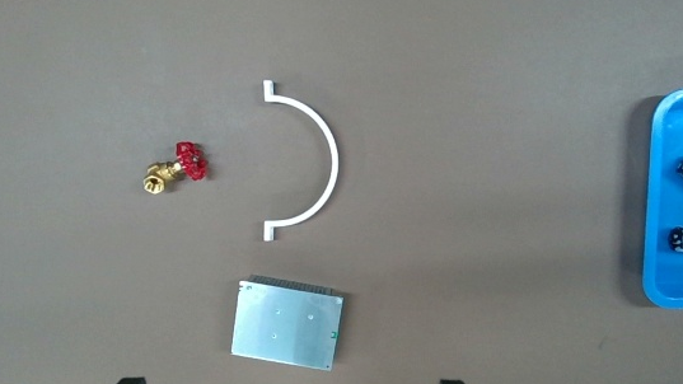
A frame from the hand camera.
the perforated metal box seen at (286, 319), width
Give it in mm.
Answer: Approx. 130 millimetres.
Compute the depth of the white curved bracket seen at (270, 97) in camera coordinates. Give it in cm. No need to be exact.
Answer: Approx. 60 centimetres.
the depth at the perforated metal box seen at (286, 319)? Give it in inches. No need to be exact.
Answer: Approx. 24 inches.
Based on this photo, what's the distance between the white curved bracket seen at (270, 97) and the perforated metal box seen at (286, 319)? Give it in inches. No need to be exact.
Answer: Approx. 11 inches.
